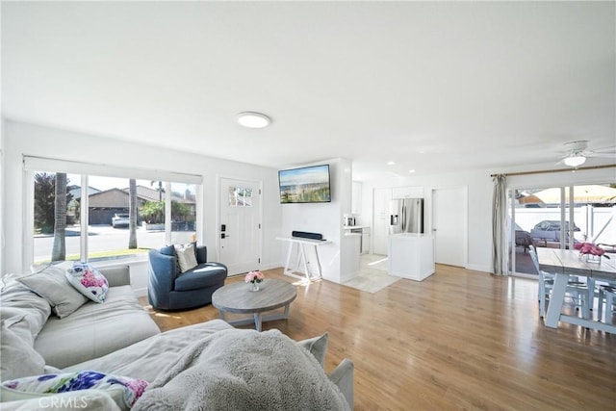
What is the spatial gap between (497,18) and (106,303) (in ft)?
11.3

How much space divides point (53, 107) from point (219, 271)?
251 cm

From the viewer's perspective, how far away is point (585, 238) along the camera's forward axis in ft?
13.6

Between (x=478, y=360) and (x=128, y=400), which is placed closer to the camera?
(x=128, y=400)

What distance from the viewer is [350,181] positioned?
14.6ft

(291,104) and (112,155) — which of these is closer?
(291,104)

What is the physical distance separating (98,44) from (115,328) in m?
1.89

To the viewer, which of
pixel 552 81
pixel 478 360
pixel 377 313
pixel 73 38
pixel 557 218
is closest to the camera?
pixel 73 38

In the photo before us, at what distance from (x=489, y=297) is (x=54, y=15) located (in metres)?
5.30

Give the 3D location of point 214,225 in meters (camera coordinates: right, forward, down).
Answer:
(-1.77, 4.28, 0.38)

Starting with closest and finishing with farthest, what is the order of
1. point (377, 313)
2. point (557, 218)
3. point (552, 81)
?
point (552, 81) → point (377, 313) → point (557, 218)

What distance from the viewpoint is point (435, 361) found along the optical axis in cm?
204

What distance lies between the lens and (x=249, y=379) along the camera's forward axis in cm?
67

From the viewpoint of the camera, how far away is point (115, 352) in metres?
1.38

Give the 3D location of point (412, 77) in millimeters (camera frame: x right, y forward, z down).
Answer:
(759, 1646, -930)

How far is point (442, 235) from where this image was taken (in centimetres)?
567

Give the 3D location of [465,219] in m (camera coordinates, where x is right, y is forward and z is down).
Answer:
(3.68, 5.30, 0.34)

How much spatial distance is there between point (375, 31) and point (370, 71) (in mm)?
361

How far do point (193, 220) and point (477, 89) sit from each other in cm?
434

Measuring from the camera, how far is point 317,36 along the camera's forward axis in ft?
4.16

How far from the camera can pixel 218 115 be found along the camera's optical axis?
2.32 m

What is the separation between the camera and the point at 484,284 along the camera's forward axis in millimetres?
4145

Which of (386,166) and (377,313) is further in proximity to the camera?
(386,166)
